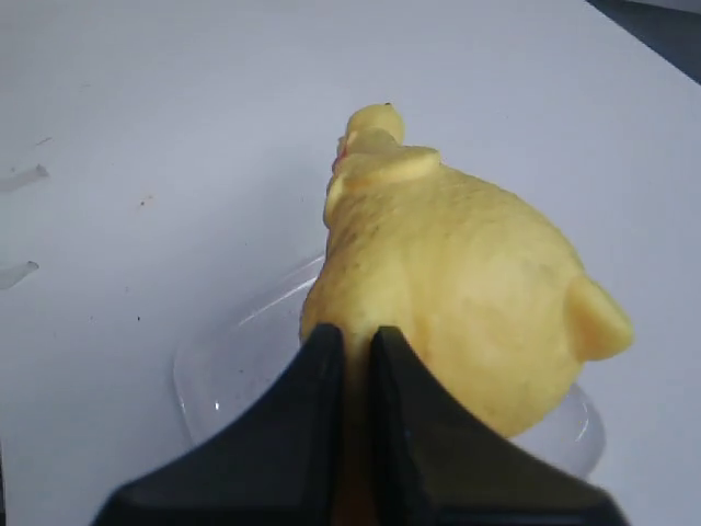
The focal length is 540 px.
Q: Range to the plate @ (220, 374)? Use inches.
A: 3.6 in from the camera.
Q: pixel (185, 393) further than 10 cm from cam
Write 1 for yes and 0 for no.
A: 0
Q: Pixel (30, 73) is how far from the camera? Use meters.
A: 0.628 m.
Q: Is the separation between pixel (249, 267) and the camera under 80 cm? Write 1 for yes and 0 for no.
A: 1
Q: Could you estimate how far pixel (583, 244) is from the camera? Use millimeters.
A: Its depth is about 461 mm.
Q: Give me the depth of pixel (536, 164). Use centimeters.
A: That's 51.4 cm.
